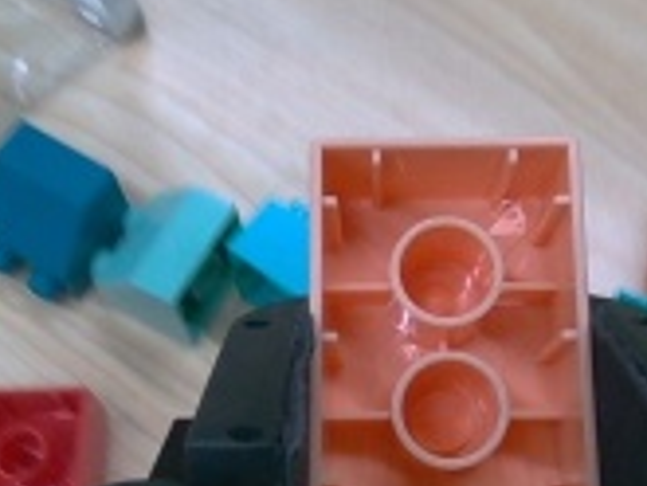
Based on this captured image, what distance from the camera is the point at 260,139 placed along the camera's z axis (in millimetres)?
267

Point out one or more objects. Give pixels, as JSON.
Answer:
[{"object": "orange brick", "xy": [448, 350]}]

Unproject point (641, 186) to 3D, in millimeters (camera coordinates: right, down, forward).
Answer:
(97, -17, 257)

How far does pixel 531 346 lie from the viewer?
0.354 ft

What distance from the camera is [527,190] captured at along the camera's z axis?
0.119 meters

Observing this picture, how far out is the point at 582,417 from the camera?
0.310 feet

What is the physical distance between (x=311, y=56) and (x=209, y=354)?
105 mm

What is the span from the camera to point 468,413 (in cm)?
10.2

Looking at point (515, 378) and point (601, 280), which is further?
point (601, 280)

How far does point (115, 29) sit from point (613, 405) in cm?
23.3

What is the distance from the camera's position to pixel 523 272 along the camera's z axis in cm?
11.4

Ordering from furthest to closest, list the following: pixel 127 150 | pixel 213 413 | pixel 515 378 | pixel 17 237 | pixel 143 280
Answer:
pixel 127 150, pixel 17 237, pixel 143 280, pixel 515 378, pixel 213 413

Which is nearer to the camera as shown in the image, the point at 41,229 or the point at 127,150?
the point at 41,229

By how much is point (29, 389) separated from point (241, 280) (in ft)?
0.196

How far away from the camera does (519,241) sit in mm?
117

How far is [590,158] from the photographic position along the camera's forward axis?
10.29 inches

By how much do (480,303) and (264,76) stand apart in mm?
191

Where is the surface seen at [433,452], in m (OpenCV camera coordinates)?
(0.013, 0.025, 0.100)
